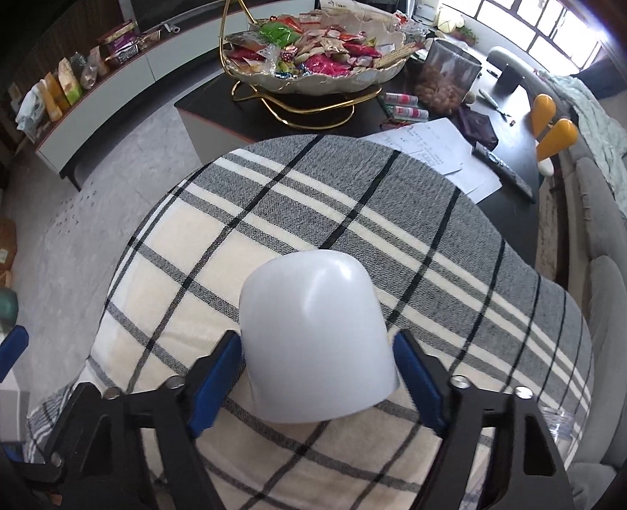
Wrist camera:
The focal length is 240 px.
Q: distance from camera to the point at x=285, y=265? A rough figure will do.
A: 0.09 m.
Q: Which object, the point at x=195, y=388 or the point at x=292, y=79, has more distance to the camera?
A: The point at x=292, y=79.
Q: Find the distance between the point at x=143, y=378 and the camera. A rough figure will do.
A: 0.12 m.
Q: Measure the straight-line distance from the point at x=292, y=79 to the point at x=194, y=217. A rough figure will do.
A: 0.20 m.
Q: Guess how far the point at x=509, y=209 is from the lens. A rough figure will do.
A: 0.29 m.
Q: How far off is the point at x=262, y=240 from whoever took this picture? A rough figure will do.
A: 0.16 m.
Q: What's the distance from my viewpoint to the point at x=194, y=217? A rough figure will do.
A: 0.16 m.
